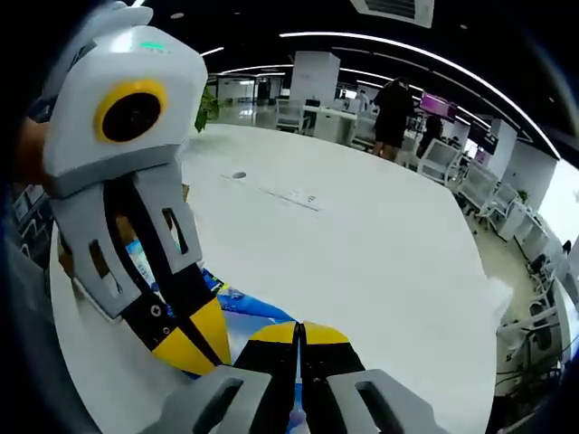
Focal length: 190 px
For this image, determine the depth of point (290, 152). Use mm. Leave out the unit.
675
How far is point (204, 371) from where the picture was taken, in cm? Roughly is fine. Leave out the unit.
7
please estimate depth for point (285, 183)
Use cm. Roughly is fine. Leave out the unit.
47
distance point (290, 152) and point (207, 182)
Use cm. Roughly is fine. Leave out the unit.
35
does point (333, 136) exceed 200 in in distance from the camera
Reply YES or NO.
NO
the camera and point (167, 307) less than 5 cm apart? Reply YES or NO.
NO
